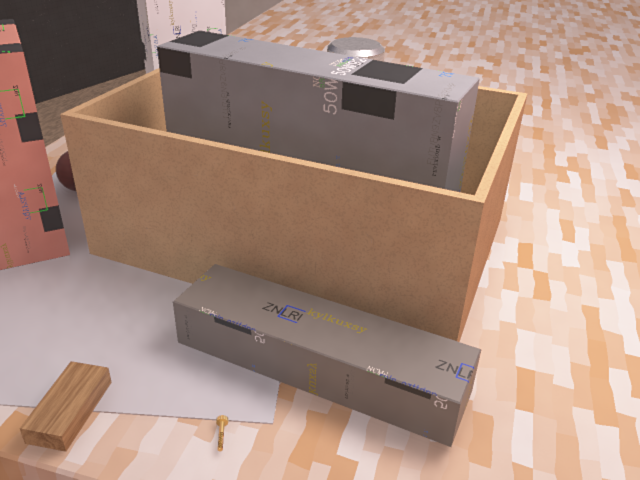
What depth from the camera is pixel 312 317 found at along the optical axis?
38.9 cm

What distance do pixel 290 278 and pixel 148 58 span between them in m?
0.35

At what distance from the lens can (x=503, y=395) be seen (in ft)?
1.28

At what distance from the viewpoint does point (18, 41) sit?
43.0 centimetres

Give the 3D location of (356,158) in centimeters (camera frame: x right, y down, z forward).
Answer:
(2.4, -5.4, 41.2)

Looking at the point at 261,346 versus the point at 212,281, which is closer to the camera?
the point at 261,346

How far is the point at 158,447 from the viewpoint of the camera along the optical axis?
1.145ft

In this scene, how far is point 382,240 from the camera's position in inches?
15.25

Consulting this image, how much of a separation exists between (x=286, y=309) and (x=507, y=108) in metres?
0.26

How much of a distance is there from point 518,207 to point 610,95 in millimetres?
392

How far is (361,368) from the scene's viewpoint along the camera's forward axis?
1.159 ft

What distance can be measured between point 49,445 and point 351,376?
17.3 cm

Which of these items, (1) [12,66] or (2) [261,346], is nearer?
(2) [261,346]

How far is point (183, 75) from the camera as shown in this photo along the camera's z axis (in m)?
0.44

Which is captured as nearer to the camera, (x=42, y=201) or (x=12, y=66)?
(x=12, y=66)

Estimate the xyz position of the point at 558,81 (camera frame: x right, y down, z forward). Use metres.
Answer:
(0.352, -0.234, 0.915)

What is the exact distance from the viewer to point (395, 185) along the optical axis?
364 mm
